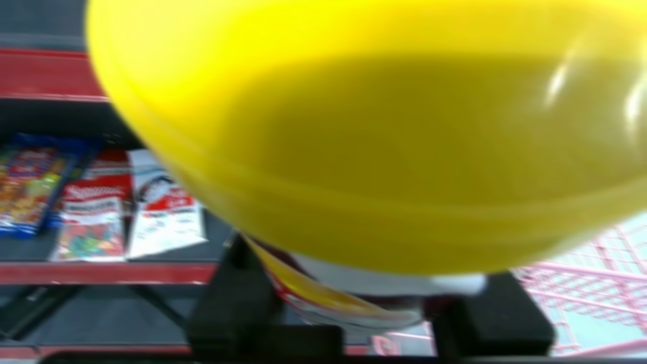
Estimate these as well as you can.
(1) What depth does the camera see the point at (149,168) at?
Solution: Somewhere near 66.0 centimeters.
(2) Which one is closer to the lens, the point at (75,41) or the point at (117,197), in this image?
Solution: Should be the point at (75,41).
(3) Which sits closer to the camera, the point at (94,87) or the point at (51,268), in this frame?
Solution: The point at (94,87) is nearer.
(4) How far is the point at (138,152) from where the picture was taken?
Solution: Maybe 66.8 centimeters.
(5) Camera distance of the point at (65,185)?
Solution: Around 66.1 centimeters.
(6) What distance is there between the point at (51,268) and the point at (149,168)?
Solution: Best guess: 23.9 centimeters.
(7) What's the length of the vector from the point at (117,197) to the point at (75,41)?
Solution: About 40.8 centimeters, straight-line.
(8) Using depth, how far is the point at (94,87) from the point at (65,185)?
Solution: Around 49.5 centimeters.
